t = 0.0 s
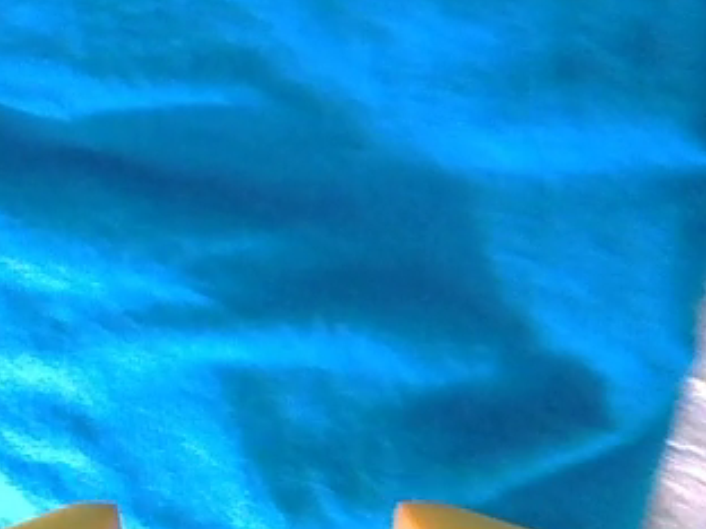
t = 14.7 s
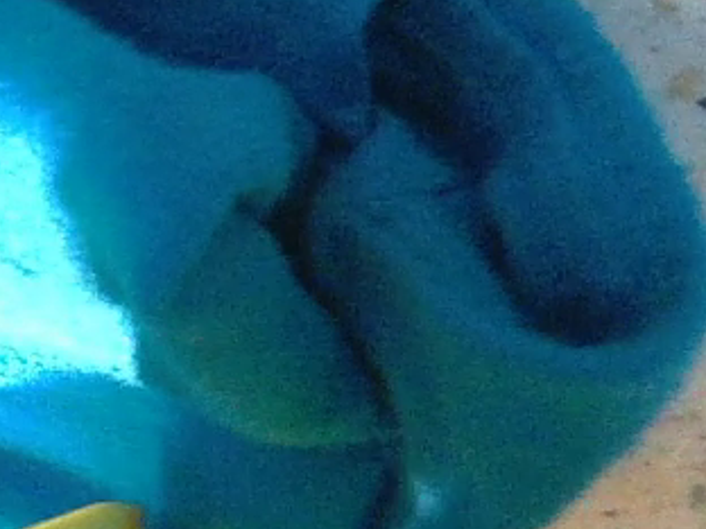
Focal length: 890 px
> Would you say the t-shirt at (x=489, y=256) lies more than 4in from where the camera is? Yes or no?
no
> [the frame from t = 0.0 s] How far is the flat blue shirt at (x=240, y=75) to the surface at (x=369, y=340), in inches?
2.0in
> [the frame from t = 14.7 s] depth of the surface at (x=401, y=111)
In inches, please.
3.0in
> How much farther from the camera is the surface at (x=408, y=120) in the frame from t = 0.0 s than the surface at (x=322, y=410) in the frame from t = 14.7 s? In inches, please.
2.7in
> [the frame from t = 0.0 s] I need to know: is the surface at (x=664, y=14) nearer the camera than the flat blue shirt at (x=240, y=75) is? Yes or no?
yes
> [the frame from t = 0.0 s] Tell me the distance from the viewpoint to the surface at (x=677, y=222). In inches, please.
5.2in
